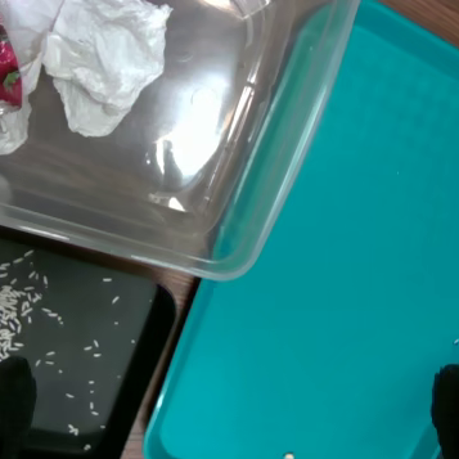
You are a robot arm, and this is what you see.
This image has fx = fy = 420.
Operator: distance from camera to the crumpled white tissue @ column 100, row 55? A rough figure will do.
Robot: approximately 247 mm
